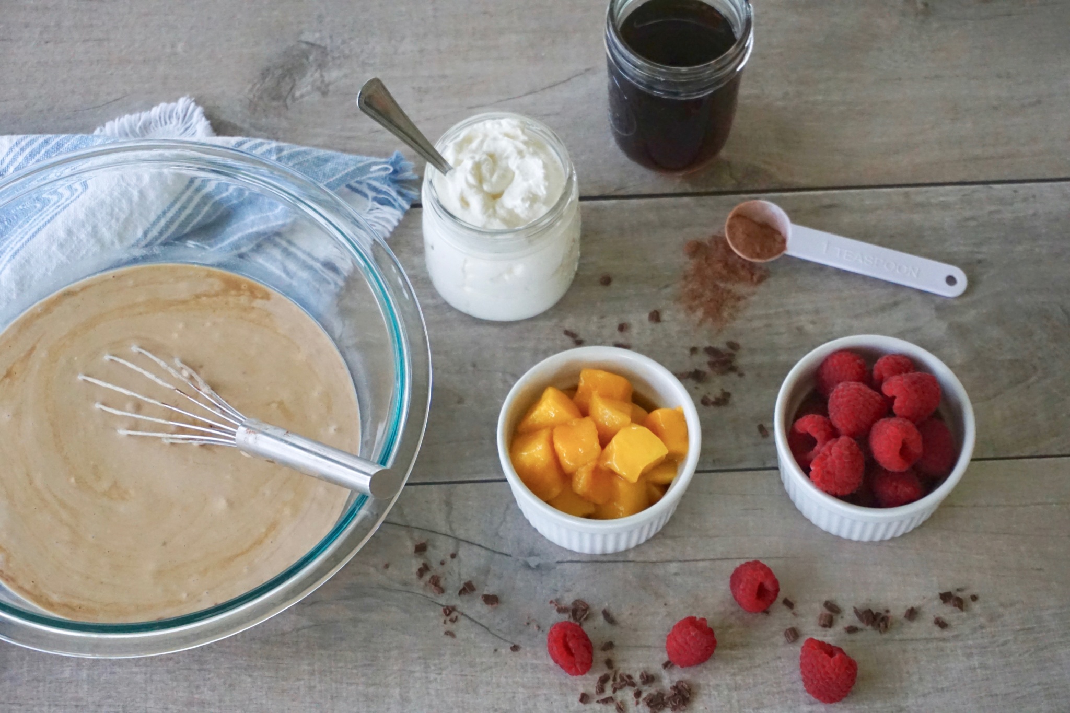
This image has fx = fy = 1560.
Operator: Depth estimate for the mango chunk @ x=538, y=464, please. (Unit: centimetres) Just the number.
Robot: 65.6
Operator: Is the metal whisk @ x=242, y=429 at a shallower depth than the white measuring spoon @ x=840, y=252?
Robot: Yes.
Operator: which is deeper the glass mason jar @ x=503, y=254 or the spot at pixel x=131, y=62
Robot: spot at pixel x=131, y=62
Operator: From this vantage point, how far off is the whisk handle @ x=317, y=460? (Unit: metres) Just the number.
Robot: 0.585
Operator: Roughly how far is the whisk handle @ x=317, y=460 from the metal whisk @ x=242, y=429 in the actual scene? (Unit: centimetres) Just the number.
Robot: 4.3
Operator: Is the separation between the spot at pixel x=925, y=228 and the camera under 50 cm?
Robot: No.
